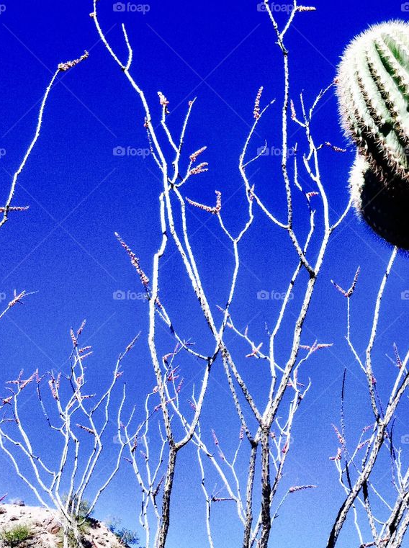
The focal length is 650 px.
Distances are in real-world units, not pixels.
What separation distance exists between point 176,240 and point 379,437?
0.83m

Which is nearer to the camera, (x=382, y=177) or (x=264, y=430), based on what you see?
(x=264, y=430)

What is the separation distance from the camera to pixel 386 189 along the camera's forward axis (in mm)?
2837

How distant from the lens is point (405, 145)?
2.54 meters

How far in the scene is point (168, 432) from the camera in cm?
152

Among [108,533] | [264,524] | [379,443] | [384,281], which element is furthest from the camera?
[108,533]

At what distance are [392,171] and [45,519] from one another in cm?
1849

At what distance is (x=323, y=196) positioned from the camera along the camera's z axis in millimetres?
1796

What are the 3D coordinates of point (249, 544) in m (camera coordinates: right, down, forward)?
(0.10, 0.59, 1.44)

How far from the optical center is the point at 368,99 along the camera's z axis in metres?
2.62

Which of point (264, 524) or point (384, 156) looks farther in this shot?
point (384, 156)

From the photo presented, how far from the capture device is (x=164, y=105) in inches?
79.4

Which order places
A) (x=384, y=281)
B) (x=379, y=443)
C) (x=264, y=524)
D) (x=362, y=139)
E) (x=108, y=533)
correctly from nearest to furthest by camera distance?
(x=264, y=524)
(x=379, y=443)
(x=384, y=281)
(x=362, y=139)
(x=108, y=533)

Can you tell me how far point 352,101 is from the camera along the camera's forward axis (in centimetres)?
270

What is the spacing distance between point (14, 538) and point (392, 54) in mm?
17367

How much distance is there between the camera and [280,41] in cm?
178

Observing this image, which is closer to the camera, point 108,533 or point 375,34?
point 375,34

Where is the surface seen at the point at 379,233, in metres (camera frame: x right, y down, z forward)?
(0.85, -0.20, 3.08)

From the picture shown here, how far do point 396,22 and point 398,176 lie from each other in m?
0.68

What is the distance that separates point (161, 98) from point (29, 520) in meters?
18.5

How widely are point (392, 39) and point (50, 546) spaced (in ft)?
52.6

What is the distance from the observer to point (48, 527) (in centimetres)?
1784

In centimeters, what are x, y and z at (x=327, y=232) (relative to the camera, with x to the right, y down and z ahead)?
(34, -11, 176)
